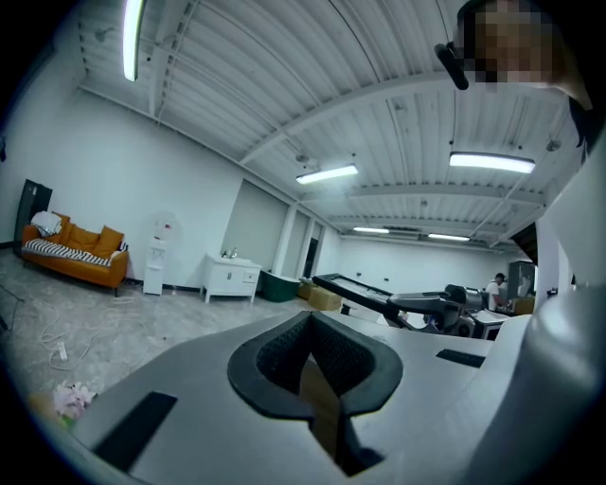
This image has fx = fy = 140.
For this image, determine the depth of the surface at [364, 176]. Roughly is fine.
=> The camera is 8 ft from the surface at [364, 176].
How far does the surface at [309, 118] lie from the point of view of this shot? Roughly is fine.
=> It's about 4 ft away.
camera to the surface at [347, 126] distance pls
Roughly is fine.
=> About 5 ft from the camera.
